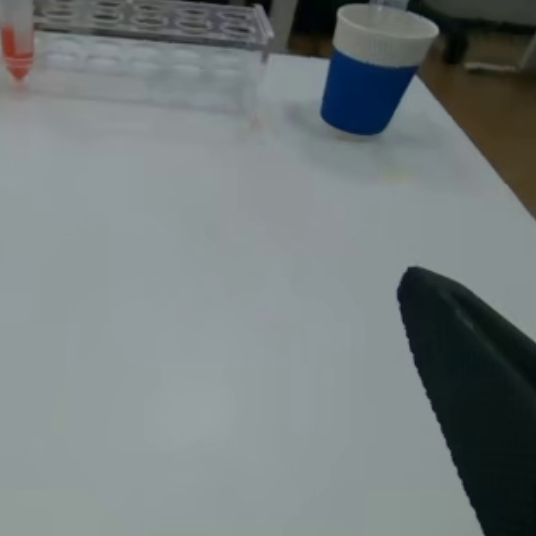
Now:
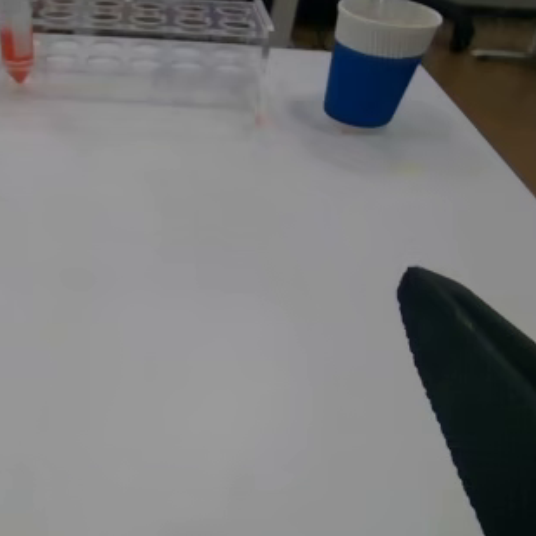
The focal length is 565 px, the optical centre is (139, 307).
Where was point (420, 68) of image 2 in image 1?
[416, 78]
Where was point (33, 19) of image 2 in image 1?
[35, 17]
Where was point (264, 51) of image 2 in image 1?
[263, 56]
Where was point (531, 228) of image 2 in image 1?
[521, 237]
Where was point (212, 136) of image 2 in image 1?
[210, 138]
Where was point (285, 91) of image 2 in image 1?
[282, 96]
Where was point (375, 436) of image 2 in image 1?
[365, 437]
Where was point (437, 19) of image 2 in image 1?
[434, 31]
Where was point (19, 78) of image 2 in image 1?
[19, 76]
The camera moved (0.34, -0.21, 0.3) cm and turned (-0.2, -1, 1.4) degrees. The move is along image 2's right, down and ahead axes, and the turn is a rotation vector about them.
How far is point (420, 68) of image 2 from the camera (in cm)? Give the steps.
Match in image 1: (416, 78)
Lens distortion: small
With the camera's turn undone = (416, 78) rotated by (0.2, 1, -1.4) degrees = (423, 67)
Shift in x = 423 - 420 = 3 px, too small to triangulate
Estimated depth ~ 59.2 cm
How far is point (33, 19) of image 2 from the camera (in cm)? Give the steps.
Match in image 1: (35, 17)
Lens distortion: small
With the camera's turn undone = (35, 17) rotated by (0.2, 1, -1.4) degrees = (38, 18)
Shift in x = 38 - 33 = 5 px, too small to triangulate
Estimated depth ~ 47.9 cm
